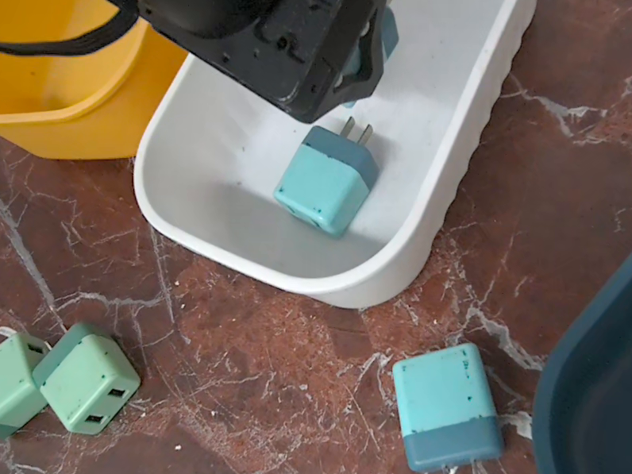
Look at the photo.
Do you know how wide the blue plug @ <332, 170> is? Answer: Around 1.8 inches, I'd say.
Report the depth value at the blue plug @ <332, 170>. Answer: Close to 11.3 inches.
